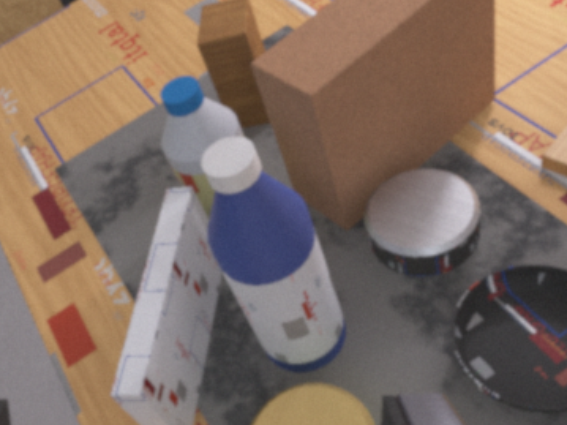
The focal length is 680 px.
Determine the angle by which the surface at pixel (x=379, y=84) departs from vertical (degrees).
Roughly 0 degrees.
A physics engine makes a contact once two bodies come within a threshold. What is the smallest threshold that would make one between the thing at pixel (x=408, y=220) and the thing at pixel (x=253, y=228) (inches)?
Roughly 2.0 in.
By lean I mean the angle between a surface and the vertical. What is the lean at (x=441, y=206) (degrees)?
Roughly 90 degrees.
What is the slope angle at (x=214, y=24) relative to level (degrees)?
Roughly 0 degrees.
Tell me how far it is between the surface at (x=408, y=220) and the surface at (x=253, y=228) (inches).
Roughly 6.7 in.
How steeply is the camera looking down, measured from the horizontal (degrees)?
Roughly 48 degrees.
